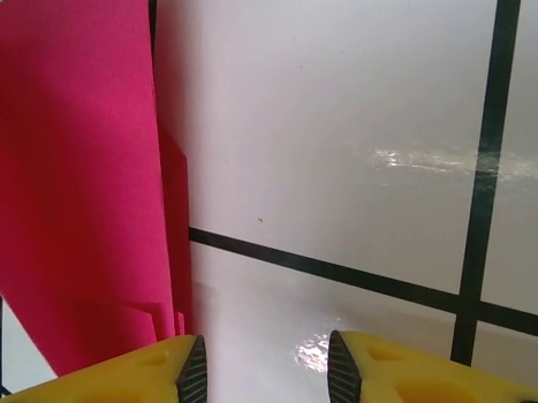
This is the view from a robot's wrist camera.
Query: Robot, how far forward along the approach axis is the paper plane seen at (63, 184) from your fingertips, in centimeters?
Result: 6cm
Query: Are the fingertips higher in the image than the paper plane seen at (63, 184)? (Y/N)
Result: N
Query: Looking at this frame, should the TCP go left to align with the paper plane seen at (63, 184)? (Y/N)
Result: Y
